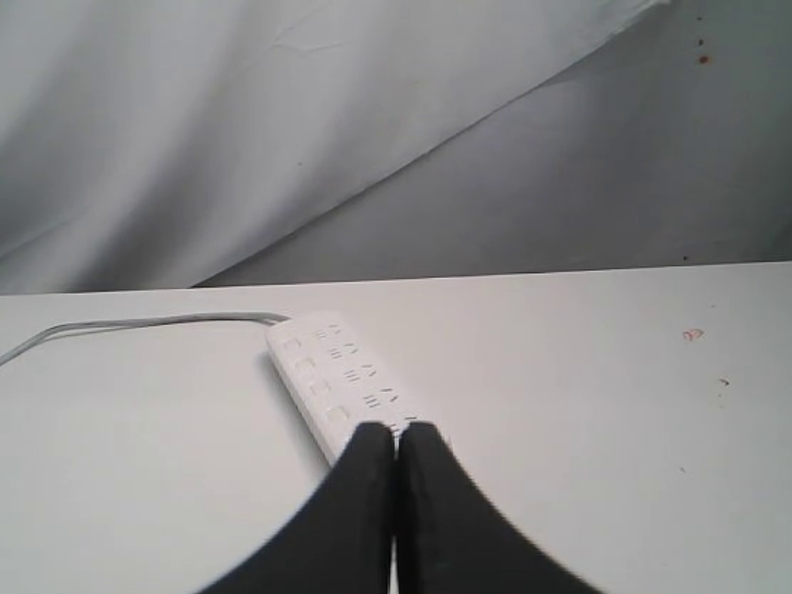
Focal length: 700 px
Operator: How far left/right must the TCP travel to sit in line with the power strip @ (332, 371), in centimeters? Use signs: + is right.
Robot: -3.9
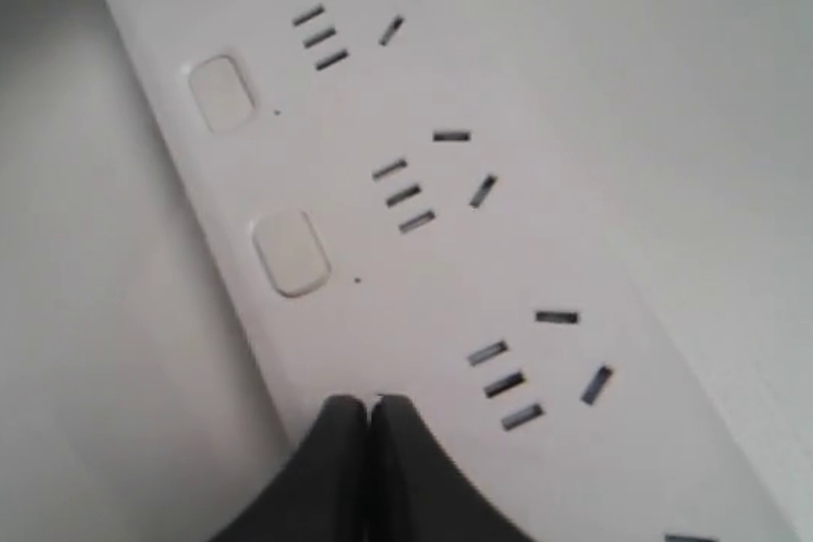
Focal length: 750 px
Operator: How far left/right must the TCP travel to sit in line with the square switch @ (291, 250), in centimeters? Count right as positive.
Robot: -1.5
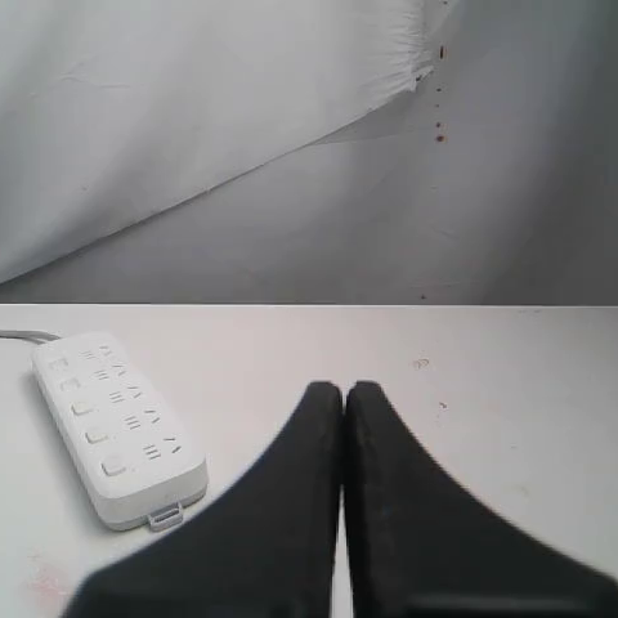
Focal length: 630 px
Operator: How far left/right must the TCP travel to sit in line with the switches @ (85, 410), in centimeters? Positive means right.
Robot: -18.6
